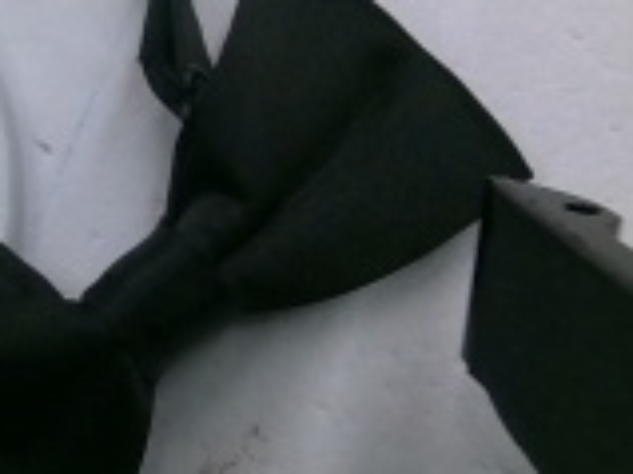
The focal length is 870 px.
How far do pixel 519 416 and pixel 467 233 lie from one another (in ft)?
0.138

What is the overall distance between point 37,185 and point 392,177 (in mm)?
54

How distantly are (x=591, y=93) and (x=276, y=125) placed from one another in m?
0.050

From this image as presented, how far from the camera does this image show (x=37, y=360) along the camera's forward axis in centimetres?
10.5

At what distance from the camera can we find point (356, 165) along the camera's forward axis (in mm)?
122

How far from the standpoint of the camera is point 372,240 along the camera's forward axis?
4.76 inches

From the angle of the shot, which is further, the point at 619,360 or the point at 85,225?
the point at 85,225

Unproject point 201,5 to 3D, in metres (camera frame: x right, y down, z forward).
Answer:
(-0.019, -0.039, 0.143)

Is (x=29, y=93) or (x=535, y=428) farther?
(x=29, y=93)

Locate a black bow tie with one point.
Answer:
(69, 388)

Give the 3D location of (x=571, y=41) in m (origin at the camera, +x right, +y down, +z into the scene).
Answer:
(0.037, -0.030, 0.141)

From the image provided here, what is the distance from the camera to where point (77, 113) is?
13.6 centimetres

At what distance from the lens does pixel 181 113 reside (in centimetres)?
11.8

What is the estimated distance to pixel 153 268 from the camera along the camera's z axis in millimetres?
110

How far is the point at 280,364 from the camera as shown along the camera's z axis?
0.406ft

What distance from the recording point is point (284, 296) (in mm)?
118

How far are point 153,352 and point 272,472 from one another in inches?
0.91

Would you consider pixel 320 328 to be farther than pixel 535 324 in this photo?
Yes
